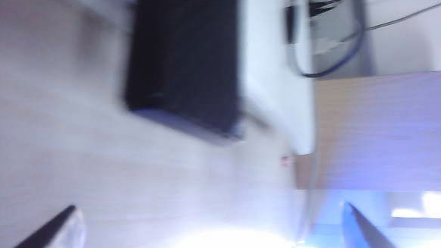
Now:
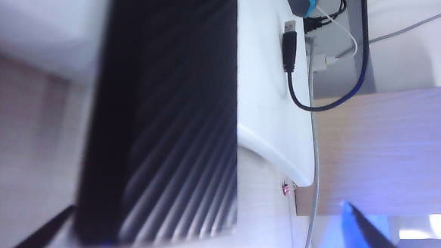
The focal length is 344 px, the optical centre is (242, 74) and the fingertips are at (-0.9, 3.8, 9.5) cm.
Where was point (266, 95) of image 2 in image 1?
[269, 61]
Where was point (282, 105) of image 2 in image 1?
[283, 73]
